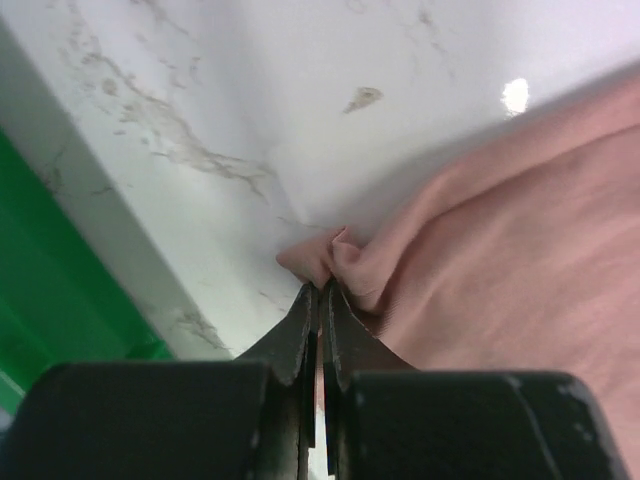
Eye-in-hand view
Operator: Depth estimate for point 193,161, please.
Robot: The depth is 13.0 centimetres.
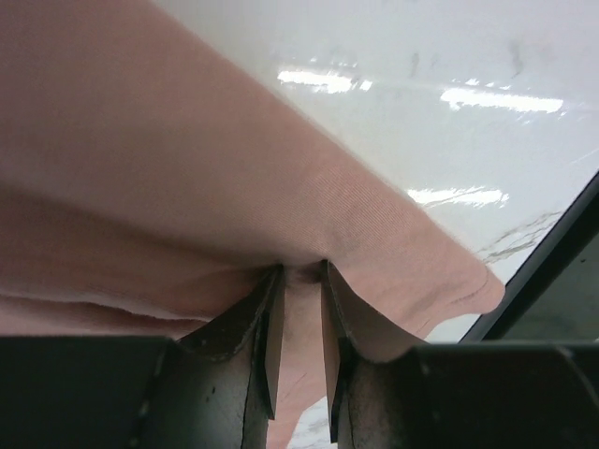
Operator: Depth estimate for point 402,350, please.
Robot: The depth is 7.0 centimetres.
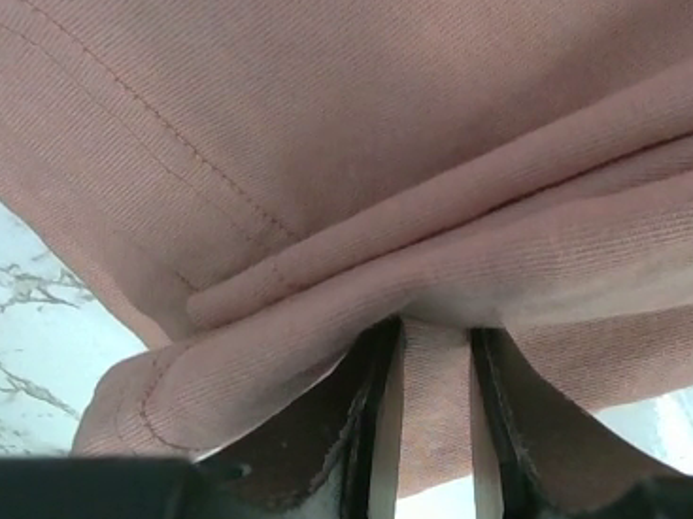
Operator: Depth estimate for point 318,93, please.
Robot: The depth is 12.5 centimetres.
